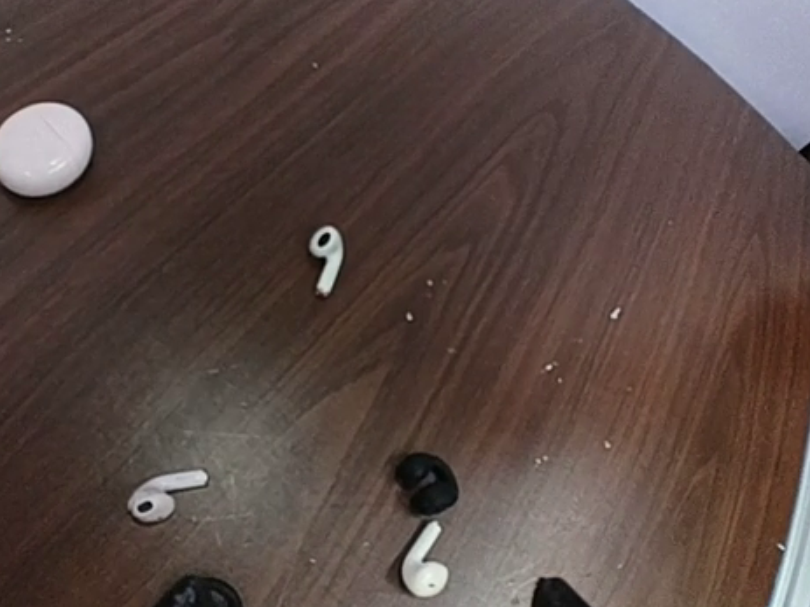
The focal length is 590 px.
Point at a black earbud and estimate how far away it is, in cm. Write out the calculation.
Location: (424, 474)
Opposite edges: (413, 453), (442, 511)
Size in the image = sqrt((442 - 413)^2 + (511 - 453)^2) = 65 px
Actual size ≈ 2.7 cm
Depth = focal length * actual size / size in the image = 590 * 2.7 / 65 = 24.5 cm
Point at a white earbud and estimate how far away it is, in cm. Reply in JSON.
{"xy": [151, 504], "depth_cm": 19.4}
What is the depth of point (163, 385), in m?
0.23
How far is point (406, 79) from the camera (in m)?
0.34
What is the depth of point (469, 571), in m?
0.23
